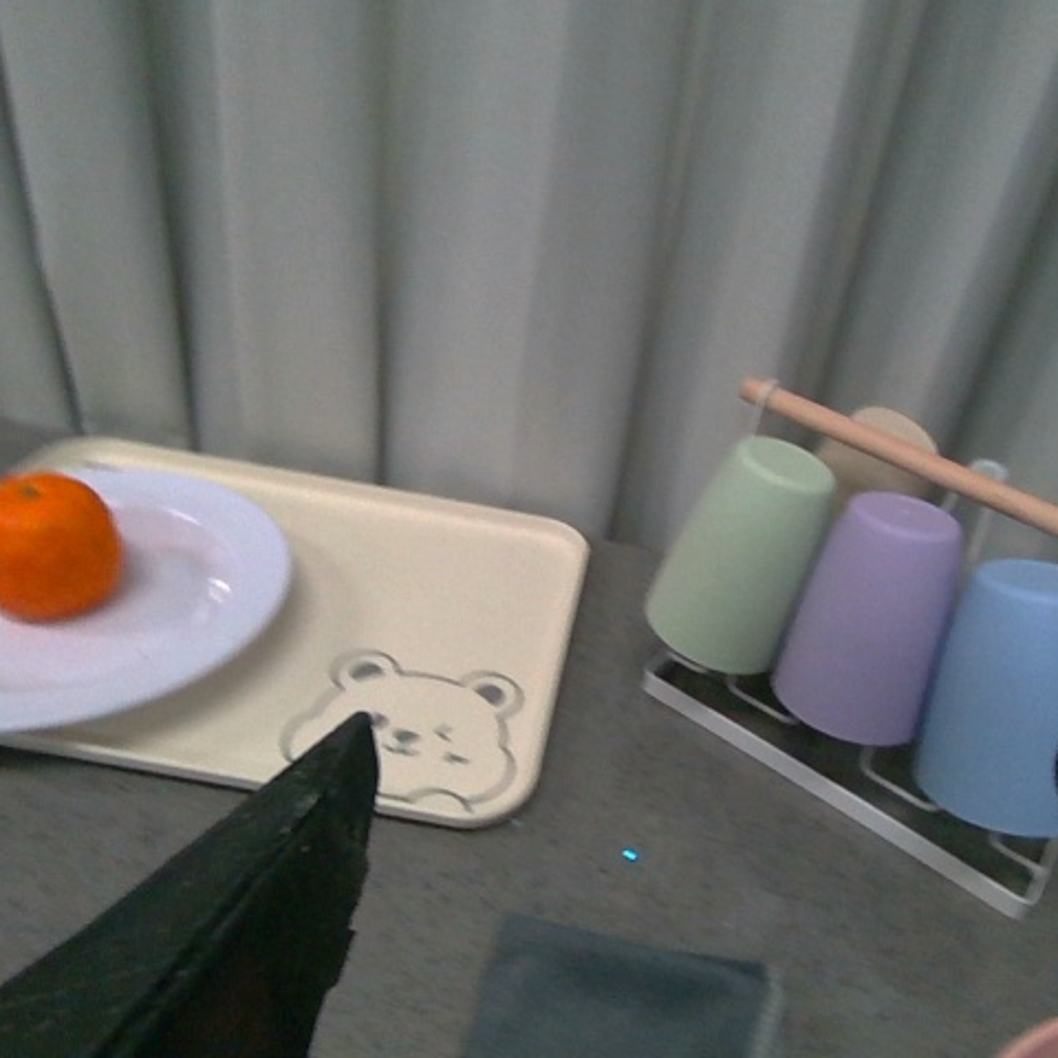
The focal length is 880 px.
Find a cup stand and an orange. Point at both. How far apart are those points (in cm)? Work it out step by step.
Cup stand: pixel (860, 801), depth ≈ 45.3 cm
Orange: pixel (45, 547), depth ≈ 44.4 cm
Gap in the image plane ≈ 43.8 cm
Depth gap = 45.3 - 44.4 = 0.9 cm
Distance = √(gap in the image plane² + depth gap²) = √(43.8² + 0.9²) = 43.8 cm
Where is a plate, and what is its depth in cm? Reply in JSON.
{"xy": [177, 587], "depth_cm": 52.7}
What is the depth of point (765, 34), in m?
0.491
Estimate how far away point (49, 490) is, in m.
0.457
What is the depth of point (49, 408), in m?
0.645
